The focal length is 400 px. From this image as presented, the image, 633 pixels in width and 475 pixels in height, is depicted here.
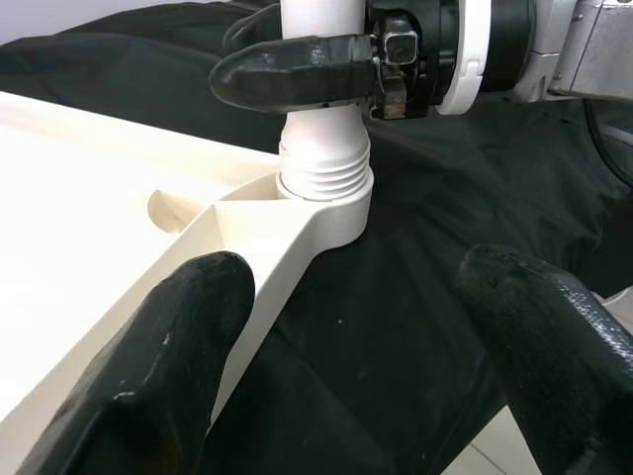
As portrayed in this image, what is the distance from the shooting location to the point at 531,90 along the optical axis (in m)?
0.172

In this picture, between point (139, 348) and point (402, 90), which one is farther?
point (402, 90)

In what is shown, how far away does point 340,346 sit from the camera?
0.198 meters

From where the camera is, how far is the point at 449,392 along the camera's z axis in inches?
7.61

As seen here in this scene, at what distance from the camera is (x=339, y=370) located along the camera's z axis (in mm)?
193

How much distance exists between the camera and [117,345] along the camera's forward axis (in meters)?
0.061

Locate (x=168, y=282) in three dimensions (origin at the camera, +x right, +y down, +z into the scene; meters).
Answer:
(-0.028, 0.009, 0.076)

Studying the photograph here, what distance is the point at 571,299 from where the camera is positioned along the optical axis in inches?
2.68

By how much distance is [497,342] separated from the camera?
3.29 inches

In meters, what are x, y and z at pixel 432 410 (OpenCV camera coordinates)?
(0.053, 0.081, 0.189)

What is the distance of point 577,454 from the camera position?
6.2 centimetres

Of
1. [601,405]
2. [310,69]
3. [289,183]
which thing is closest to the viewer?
[601,405]

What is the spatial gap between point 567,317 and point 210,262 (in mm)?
68

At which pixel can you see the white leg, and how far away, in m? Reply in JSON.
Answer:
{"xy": [322, 148], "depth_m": 0.191}

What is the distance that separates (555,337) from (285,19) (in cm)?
15.4

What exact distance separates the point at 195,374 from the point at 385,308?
6.24 inches

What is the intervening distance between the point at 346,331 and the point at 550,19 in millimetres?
158
